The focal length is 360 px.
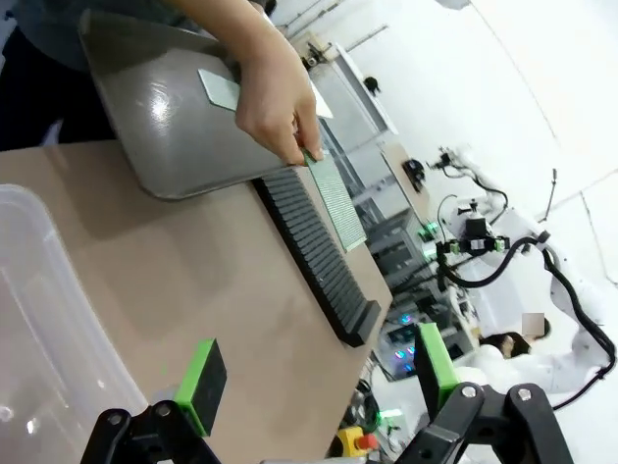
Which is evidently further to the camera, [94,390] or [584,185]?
[584,185]

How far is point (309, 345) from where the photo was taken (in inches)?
24.58

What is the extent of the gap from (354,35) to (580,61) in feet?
8.97

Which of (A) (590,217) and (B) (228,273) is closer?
(B) (228,273)

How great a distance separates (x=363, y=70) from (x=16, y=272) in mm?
4218

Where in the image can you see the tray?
(160,116)

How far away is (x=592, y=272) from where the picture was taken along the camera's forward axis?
11.642 ft

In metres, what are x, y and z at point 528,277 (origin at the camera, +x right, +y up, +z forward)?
(2.678, -0.540, 3.755)

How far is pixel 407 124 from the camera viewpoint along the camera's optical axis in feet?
12.84

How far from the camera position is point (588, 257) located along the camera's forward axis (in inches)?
138.69

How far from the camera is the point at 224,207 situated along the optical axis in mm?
600

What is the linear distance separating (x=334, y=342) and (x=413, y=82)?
3.78 meters

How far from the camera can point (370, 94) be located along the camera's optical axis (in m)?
3.12

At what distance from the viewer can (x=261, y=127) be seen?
14.28 inches

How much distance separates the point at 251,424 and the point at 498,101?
4.13 meters

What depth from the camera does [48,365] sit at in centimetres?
25.1

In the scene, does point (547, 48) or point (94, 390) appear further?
point (547, 48)

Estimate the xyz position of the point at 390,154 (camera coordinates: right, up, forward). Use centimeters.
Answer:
(58.9, 55.9, 247.7)
